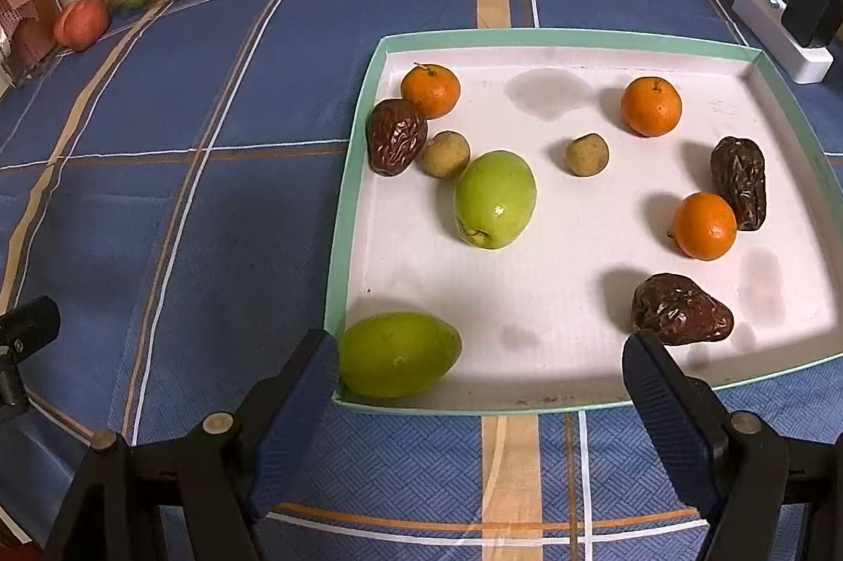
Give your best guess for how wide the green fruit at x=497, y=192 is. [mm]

I'd put it at 38 millimeters.

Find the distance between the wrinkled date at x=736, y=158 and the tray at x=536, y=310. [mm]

approx 140 millimeters

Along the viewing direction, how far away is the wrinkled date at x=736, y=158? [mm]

I'd estimate 210 millimeters.

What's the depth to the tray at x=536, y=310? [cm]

20.2 centimeters or so.

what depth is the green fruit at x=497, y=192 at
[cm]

It's 19.5 centimeters away.

